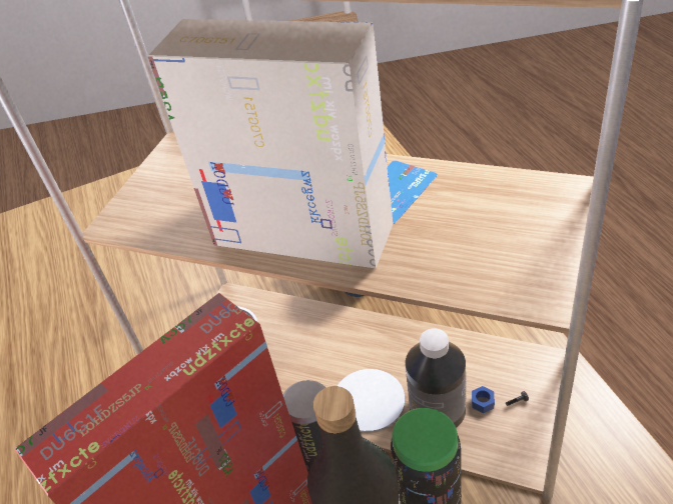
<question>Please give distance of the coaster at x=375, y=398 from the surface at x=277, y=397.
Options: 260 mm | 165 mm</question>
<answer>260 mm</answer>
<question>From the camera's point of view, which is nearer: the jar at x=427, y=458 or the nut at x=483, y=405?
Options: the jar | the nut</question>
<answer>the jar</answer>
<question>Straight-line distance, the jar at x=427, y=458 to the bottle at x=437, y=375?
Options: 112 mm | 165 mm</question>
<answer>112 mm</answer>
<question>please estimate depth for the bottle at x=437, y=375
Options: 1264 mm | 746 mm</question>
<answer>746 mm</answer>
